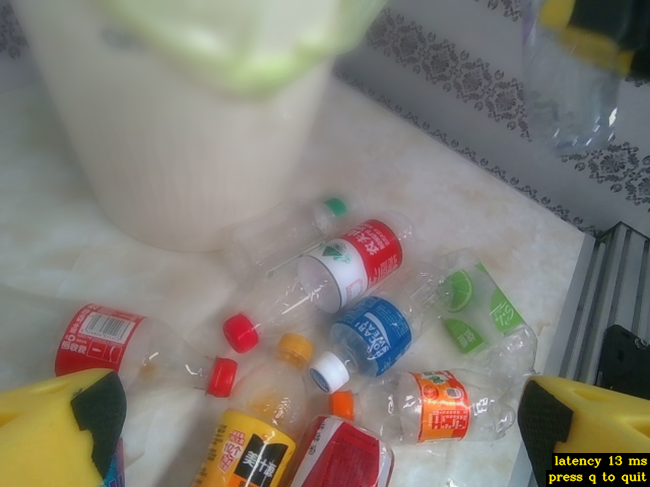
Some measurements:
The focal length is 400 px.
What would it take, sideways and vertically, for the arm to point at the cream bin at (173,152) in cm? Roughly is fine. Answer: 11 centimetres left and 1 centimetre up, then it's aligned.
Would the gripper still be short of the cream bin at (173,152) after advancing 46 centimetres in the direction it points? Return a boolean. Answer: False
